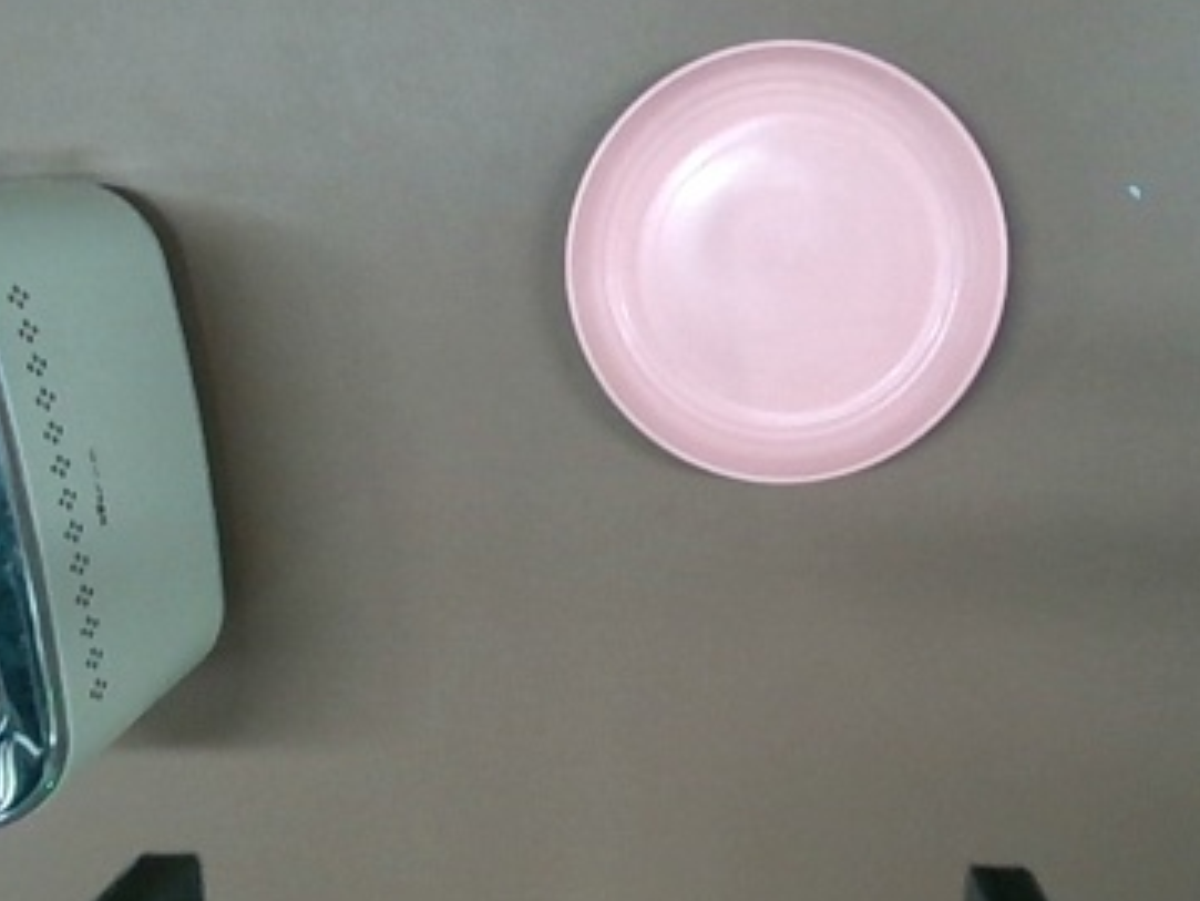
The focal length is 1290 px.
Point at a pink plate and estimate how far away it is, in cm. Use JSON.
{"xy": [786, 221], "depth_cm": 59.8}
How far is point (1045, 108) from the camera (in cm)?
58.1
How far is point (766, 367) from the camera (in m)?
0.612
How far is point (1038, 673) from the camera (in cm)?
63.4
